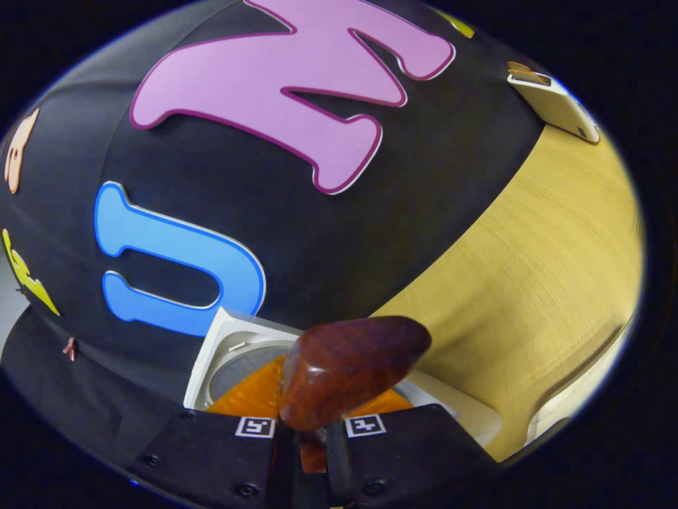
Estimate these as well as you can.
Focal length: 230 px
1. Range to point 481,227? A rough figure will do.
44 centimeters.
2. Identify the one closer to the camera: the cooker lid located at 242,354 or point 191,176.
Point 191,176.
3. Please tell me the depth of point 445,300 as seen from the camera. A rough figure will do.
45 centimeters.
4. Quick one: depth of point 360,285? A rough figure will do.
41 centimeters.
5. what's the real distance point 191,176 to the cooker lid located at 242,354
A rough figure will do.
24 centimeters.
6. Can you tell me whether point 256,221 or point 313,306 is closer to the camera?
Point 256,221.
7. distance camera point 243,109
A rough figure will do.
16 centimeters.
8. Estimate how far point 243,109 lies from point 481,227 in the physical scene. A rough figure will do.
50 centimeters.
